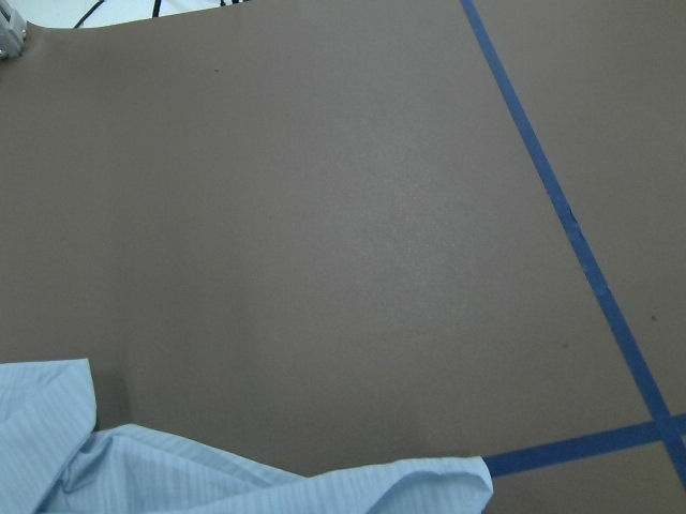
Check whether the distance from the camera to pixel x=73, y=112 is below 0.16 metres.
no

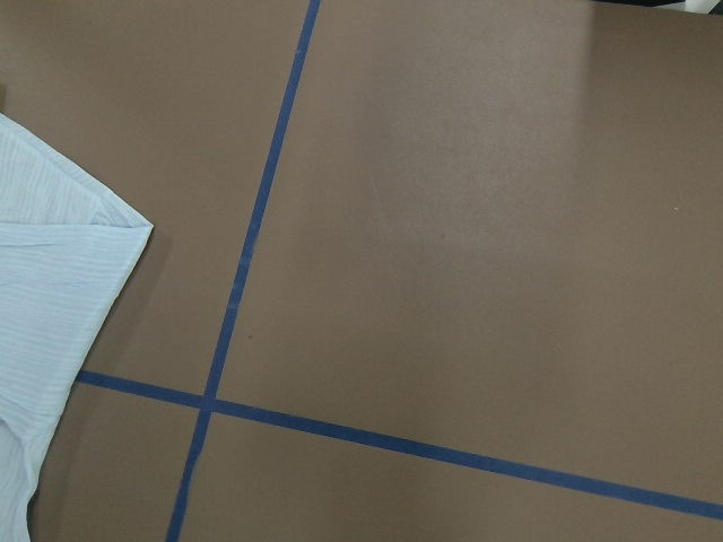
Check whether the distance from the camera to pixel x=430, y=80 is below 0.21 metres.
no

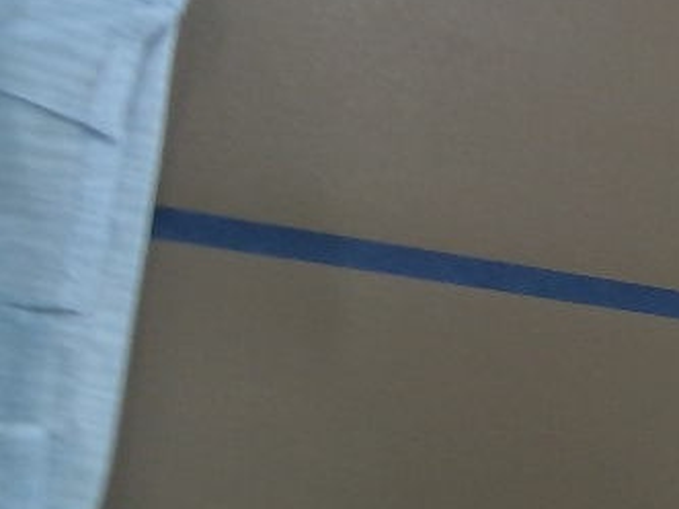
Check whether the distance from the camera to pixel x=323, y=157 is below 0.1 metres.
no

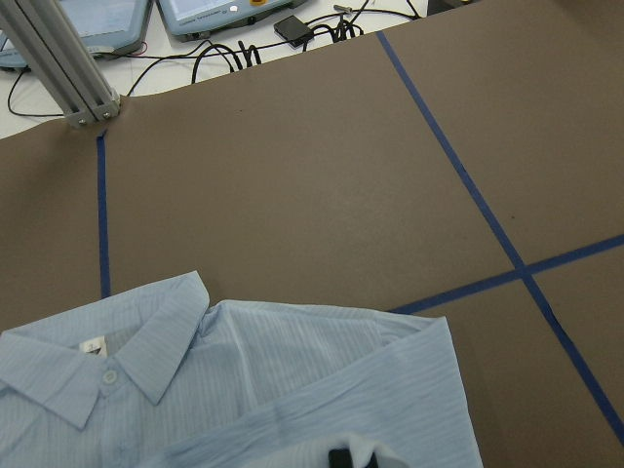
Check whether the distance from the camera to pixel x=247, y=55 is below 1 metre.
yes

